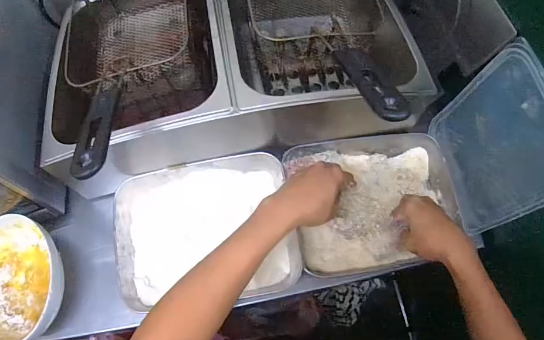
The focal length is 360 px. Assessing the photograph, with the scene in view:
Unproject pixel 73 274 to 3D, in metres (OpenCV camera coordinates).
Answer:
(-0.315, 0.148, 0.487)

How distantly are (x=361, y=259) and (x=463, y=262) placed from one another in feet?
0.549

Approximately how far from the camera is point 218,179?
524mm

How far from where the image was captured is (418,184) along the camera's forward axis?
536 mm

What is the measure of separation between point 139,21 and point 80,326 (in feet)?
1.672

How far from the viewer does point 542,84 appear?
1.119 ft

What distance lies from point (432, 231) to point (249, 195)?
267 millimetres

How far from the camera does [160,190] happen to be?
519 mm

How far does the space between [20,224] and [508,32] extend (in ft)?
2.553

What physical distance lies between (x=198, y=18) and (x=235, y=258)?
1.397 ft

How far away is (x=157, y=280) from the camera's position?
47.0cm

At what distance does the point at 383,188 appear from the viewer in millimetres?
526

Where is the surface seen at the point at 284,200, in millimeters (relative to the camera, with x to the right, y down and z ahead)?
(13, 32, 385)

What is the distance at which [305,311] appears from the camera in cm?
65.5

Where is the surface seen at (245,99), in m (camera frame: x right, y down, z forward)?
(-0.032, -0.086, 0.434)

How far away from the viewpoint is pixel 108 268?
1.668 feet

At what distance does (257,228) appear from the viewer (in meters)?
0.363

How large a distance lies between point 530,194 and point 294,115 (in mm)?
365
